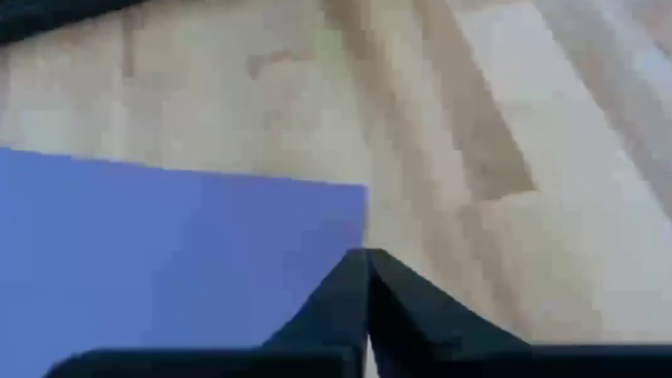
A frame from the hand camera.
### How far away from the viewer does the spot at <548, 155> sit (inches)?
It's about 7.8 in away.

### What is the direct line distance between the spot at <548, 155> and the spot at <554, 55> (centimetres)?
Looks like 6.3 cm.

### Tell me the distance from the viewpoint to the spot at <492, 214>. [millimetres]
Roughly 191 mm.

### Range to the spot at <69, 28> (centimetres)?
Roughly 30.4 cm from the viewpoint.

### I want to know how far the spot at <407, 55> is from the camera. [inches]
It's about 9.4 in away.

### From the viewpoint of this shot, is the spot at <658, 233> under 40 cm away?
yes

